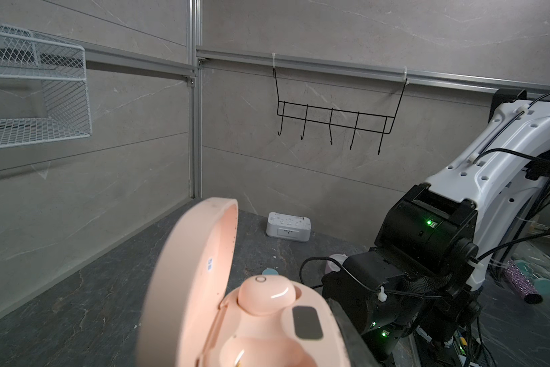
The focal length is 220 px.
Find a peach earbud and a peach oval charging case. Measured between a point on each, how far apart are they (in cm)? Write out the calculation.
Peach earbud: pixel (267, 292), depth: about 8.0 cm
Peach oval charging case: pixel (271, 354), depth: about 6.5 cm
Difference in the image plane: about 1.1 cm
Depth difference = 8.0 - 6.5 = 1.5 cm
Distance = sqrt(difference in the image plane^2 + depth difference^2) = sqrt(1.1^2 + 1.5^2) = 1.9 cm
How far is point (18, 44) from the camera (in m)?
0.343
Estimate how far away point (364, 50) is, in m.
0.629
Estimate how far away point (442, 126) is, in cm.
63.2
